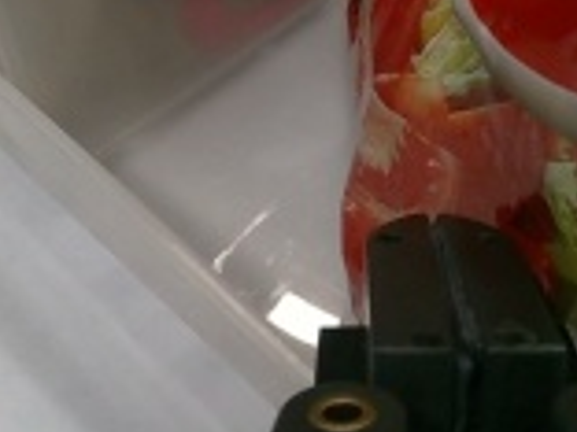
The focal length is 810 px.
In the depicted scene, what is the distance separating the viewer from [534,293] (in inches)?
3.33

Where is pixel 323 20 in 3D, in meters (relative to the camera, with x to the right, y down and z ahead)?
(0.010, -0.051, 0.211)

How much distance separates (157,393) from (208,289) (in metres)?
0.050

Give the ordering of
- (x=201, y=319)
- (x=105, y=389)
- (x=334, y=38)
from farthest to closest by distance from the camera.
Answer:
1. (x=334, y=38)
2. (x=105, y=389)
3. (x=201, y=319)

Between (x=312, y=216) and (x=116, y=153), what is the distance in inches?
1.87

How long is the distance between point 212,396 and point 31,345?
3.8 centimetres

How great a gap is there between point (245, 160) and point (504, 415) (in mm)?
122

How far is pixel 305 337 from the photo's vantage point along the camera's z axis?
6.45 inches

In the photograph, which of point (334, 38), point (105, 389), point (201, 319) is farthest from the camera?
point (334, 38)

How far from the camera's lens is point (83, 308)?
17.1cm

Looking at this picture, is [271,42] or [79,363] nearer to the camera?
[79,363]

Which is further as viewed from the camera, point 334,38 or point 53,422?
point 334,38

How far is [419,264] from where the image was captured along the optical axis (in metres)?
0.095

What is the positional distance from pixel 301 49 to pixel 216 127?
3.2 centimetres

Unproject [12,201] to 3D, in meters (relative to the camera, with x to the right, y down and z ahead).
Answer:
(-0.061, -0.003, 0.185)

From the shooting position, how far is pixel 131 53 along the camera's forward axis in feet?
0.555

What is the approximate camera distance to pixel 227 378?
0.529 feet

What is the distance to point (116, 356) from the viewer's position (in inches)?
6.47

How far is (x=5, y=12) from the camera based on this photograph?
13.9 cm

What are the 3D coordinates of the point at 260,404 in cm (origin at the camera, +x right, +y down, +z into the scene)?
(-0.5, 3.7, 15.8)

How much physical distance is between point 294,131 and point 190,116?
0.025 meters

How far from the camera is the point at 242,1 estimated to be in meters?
0.183
